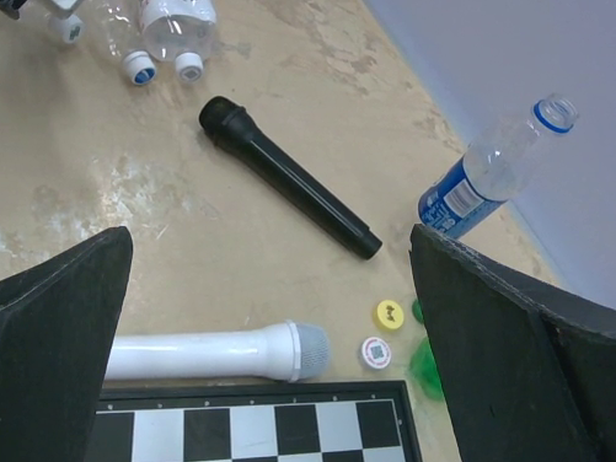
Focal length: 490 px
Q: After a left-right flip of the picture, where would the bottle at pixel (x=501, y=160) sit relative to the black microphone: left or right?
A: left
Q: If the gripper must move toward the black microphone, should it shift right or left in this view?
A: left
Q: If someone blew on the bottle at pixel (x=501, y=160) from the side facing the middle of the photo, which way would it drift in the image, right or left?
A: right
